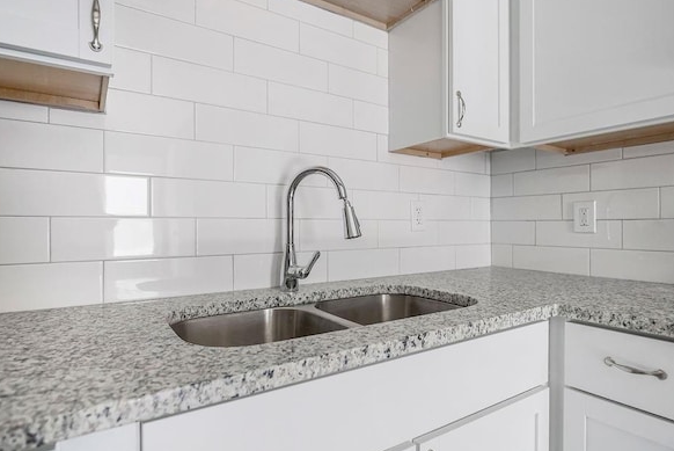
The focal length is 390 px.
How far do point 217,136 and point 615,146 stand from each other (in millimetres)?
1329

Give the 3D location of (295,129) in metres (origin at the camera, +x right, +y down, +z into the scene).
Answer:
(-0.13, -0.30, 1.22)

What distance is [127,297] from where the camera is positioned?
973mm

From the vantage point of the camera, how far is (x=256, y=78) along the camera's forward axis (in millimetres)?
1156

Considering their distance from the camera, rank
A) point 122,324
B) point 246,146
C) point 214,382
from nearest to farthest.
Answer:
point 214,382 < point 122,324 < point 246,146

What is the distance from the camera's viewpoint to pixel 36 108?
2.88 ft

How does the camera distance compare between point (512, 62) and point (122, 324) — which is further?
point (512, 62)

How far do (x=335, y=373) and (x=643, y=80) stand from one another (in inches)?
44.9

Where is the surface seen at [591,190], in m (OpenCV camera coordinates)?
(0.94, -0.13, 1.41)

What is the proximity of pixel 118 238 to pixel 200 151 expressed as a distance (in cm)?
30

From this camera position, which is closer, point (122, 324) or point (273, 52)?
point (122, 324)

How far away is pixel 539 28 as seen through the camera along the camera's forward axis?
4.20 ft

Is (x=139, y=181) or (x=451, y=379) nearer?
(x=451, y=379)

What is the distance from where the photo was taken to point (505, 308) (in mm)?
886

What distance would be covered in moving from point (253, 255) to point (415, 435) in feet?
2.13

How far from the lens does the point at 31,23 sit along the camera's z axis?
65 centimetres

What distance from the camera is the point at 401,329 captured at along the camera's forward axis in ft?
2.36

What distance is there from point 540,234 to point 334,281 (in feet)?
2.94

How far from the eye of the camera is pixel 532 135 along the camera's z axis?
1306mm

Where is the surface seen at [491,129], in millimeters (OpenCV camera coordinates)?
(527, -328, 1311)

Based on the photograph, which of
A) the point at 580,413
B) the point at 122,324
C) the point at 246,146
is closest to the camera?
the point at 122,324

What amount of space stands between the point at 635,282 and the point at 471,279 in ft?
1.71

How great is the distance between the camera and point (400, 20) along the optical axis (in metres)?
1.38
